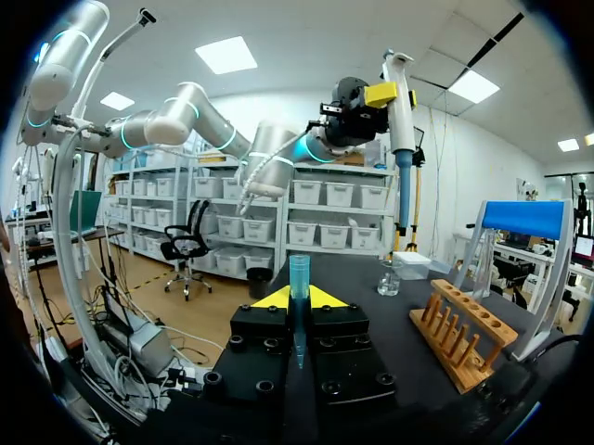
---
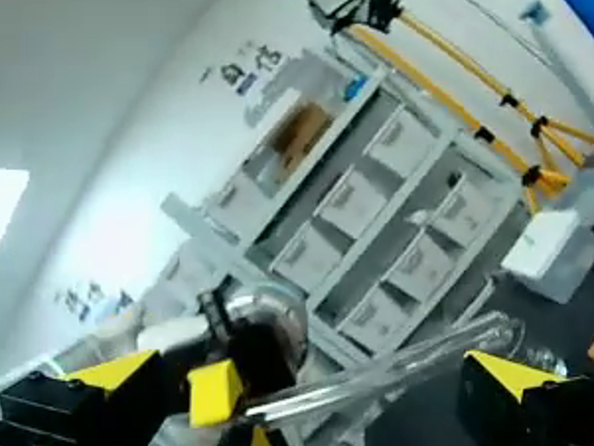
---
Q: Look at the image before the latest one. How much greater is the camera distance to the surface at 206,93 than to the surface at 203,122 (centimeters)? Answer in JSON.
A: {"estimate_cm": 192}
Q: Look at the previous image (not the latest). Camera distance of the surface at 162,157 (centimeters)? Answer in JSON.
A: {"estimate_cm": 215}
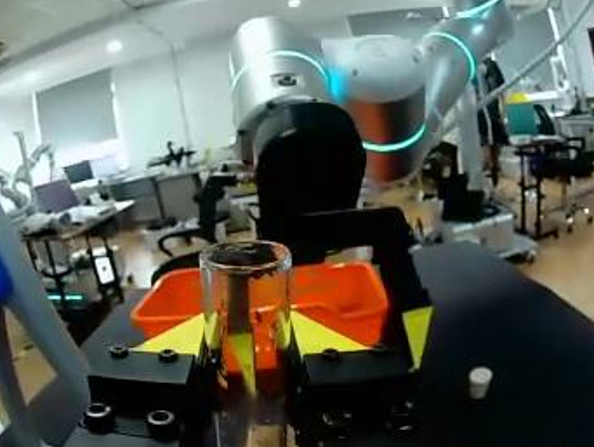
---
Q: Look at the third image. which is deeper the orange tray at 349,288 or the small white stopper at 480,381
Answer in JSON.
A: {"estimate": "orange tray"}
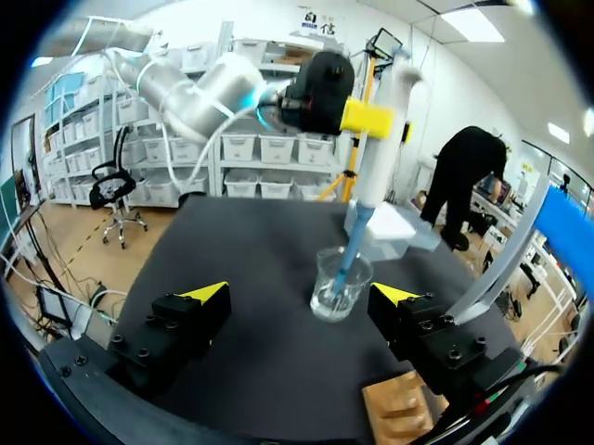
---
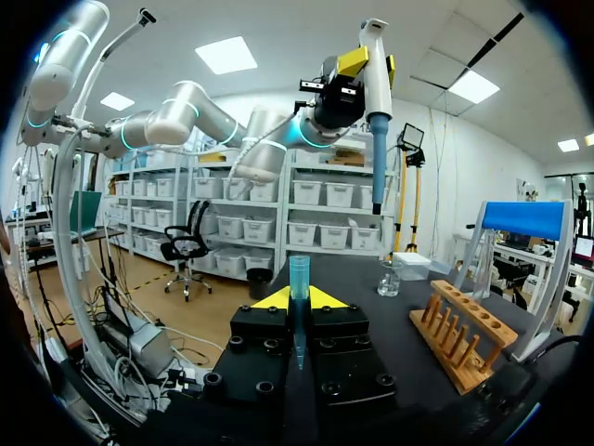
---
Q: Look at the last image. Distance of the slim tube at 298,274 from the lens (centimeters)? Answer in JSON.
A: {"estimate_cm": 10}
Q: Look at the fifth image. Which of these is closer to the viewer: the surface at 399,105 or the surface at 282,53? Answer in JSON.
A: {"estimate": "surface at 282,53"}
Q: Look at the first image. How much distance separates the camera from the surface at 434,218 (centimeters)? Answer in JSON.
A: {"estimate_cm": 223}
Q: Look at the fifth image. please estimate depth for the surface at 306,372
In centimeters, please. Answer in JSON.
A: {"estimate_cm": 20}
